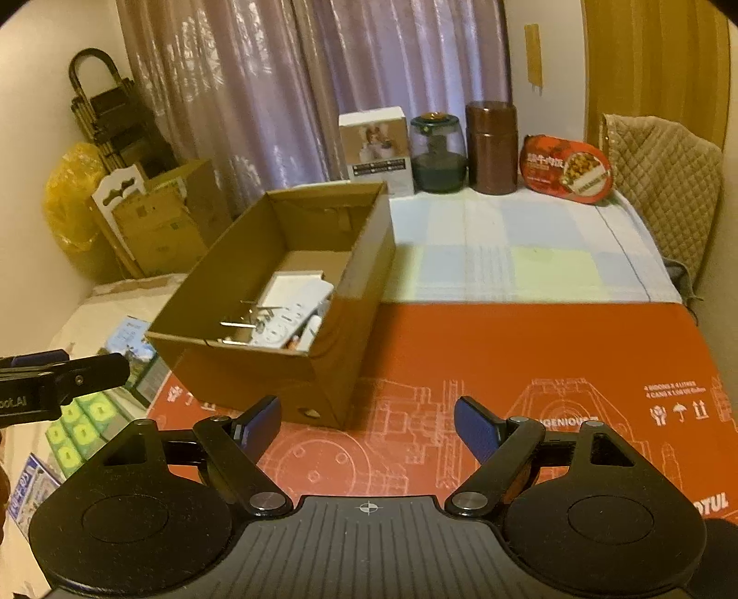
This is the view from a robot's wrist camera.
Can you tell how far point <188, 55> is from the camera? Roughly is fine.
1186mm.
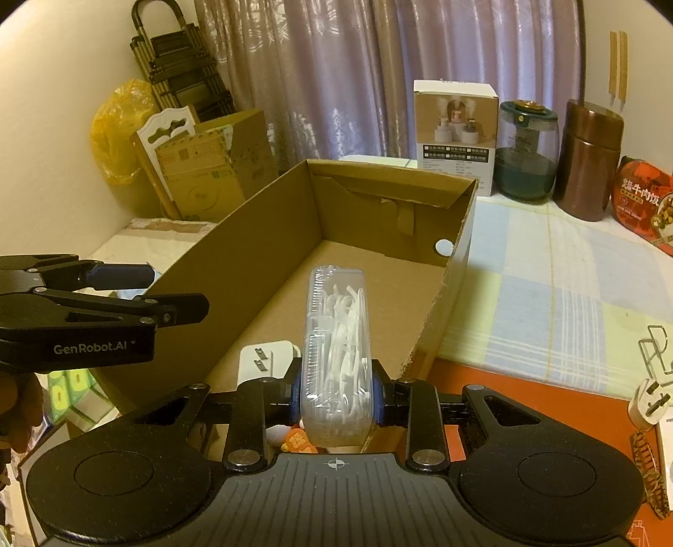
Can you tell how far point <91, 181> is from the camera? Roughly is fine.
1080mm.
